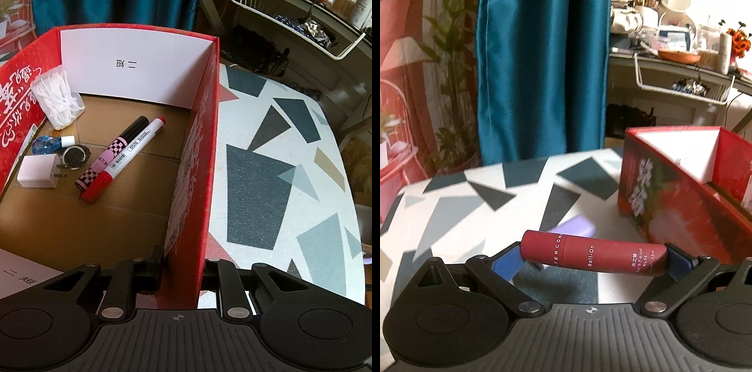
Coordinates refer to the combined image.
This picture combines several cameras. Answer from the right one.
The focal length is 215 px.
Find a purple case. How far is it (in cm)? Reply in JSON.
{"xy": [576, 226], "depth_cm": 26.4}
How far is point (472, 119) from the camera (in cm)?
92.9
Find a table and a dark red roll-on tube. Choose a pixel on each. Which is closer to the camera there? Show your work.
Table: pixel (453, 206), depth ≈ 31.0 cm
Dark red roll-on tube: pixel (593, 256), depth ≈ 12.6 cm
Depths: 12.6 < 31.0
Answer: dark red roll-on tube
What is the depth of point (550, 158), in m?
0.465
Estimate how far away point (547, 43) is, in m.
0.322
